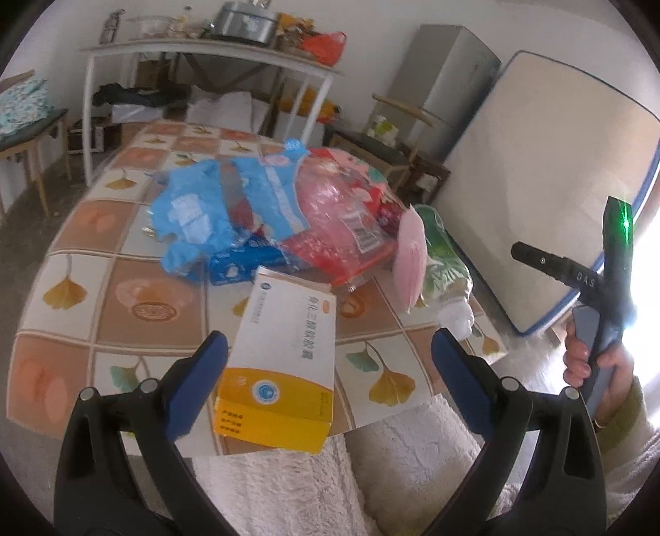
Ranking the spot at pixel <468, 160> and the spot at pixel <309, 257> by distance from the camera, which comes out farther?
the spot at pixel <468, 160>

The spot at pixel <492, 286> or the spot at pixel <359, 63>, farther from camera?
the spot at pixel <359, 63>

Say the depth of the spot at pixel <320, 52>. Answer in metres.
0.93 m

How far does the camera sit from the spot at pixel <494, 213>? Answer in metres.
1.47 m

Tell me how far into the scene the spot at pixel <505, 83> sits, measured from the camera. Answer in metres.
1.26 m

